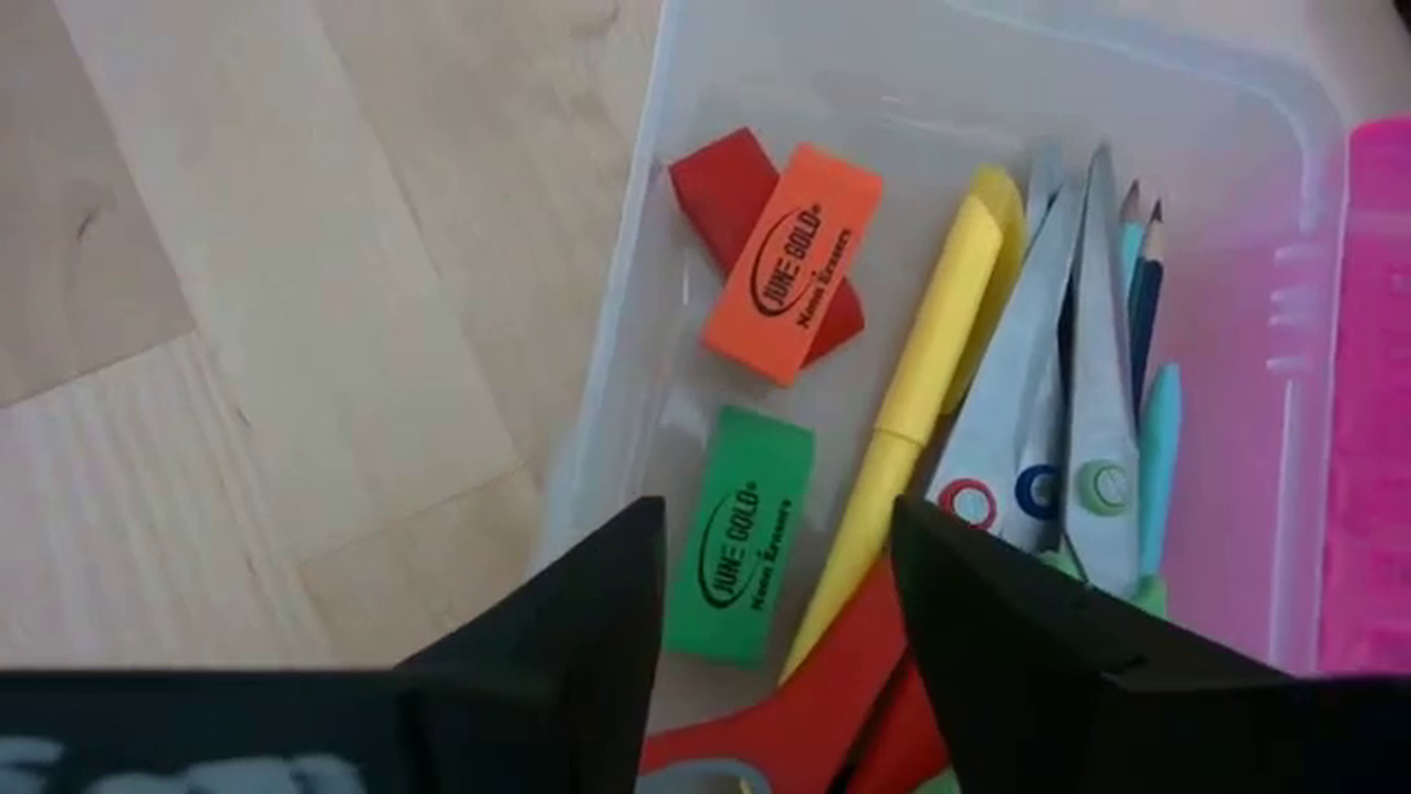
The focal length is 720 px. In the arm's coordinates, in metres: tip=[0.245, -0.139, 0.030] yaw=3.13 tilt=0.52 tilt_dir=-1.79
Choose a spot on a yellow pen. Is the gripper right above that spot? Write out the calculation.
Yellow pen: at (942, 323)
Spot straight below the gripper: (746, 518)
Gap right in the image ~ 0.042 m
Gap up in the image ~ 0.039 m
Image right, in the arm's axes = (cos(yaw), sin(yaw)) = (cos(3.13), sin(3.13)) = (-1.000, 0.012)
Image up, in the arm's axes = (-sin(yaw), cos(yaw)) = (-0.012, -1.000)
Move = gap right * image right + gap up * image up = 0.042 * (-1.000, 0.012) + 0.039 * (-0.012, -1.000) = (-0.042, -0.038) m
New position = tip + move = (0.245, -0.139) + (-0.042, -0.038) = (0.203, -0.177) m
Distance to move = sqrt((-0.042)**2 + (-0.038)**2) = 0.057 m
Lined up (within 0.02 m)? 0.057 >= 0.02, so no
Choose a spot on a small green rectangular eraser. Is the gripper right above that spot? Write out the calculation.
Small green rectangular eraser: at (728, 583)
Spot straight below the gripper: (746, 518)
Gap right in the image ~ -0.003 m
Gap up in the image ~ -0.012 m
Image right, in the arm's axes = (cos(yaw), sin(yaw)) = (cos(3.13), sin(3.13)) = (-1.000, 0.012)
Image up, in the arm's axes = (-sin(yaw), cos(yaw)) = (-0.012, -1.000)
Move = gap right * image right + gap up * image up = -0.003 * (-1.000, 0.012) + (-0.012) * (-0.012, -1.000) = (0.003, 0.012) m
New position = tip + move = (0.245, -0.139) + (0.003, 0.012) = (0.248, -0.127) m
Distance to move = sqrt(0.003**2 + 0.012**2) = 0.012 m
Lined up (within 0.02 m)? 0.012 < 0.02, so yes
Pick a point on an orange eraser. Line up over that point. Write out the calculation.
Orange eraser: at (805, 239)
Spot straight below the gripper: (746, 518)
Gap right in the image ~ 0.010 m
Gap up in the image ~ 0.053 m
Image right, in the arm's axes = (cos(yaw), sin(yaw)) = (cos(3.13), sin(3.13)) = (-1.000, 0.012)
Image up, in the arm's axes = (-sin(yaw), cos(yaw)) = (-0.012, -1.000)
Move = gap right * image right + gap up * image up = 0.010 * (-1.000, 0.012) + 0.053 * (-0.012, -1.000) = (-0.011, -0.053) m
New position = tip + move = (0.245, -0.139) + (-0.011, -0.053) = (0.234, -0.192) m
Distance to move = sqrt((-0.011)**2 + (-0.053)**2) = 0.054 m
Lined up before moving (within 0.02 m)? 0.054 >= 0.02, so no
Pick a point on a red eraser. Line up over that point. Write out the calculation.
Red eraser: at (722, 177)
Spot straight below the gripper: (746, 518)
Gap right in the image ~ -0.005 m
Gap up in the image ~ 0.069 m
Image right, in the arm's axes = (cos(yaw), sin(yaw)) = (cos(3.13), sin(3.13)) = (-1.000, 0.012)
Image up, in the arm's axes = (-sin(yaw), cos(yaw)) = (-0.012, -1.000)
Move = gap right * image right + gap up * image up = -0.005 * (-1.000, 0.012) + 0.069 * (-0.012, -1.000) = (0.004, -0.069) m
New position = tip + move = (0.245, -0.139) + (0.004, -0.069) = (0.249, -0.208) m
Distance to move = sqrt(0.004**2 + (-0.069)**2) = 0.069 m
Lined up before moving (within 0.02 m)? 0.069 >= 0.02, so no
